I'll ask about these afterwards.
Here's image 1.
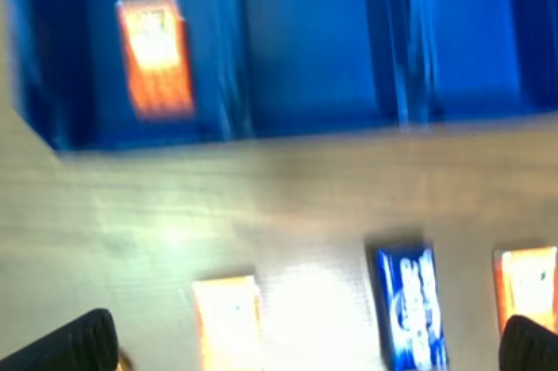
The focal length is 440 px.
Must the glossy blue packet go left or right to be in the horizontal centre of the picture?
left
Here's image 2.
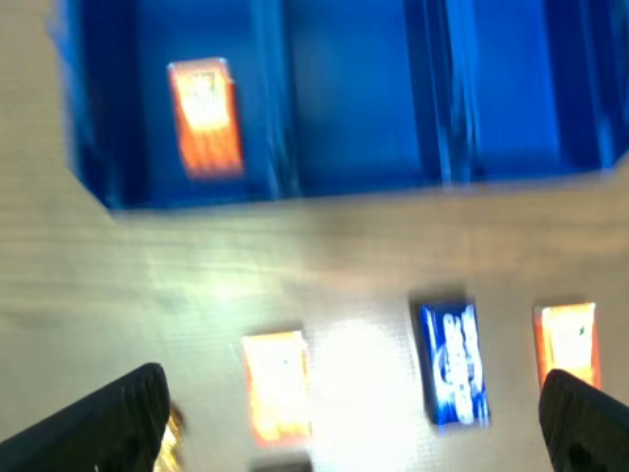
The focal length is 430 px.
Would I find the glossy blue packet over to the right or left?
right
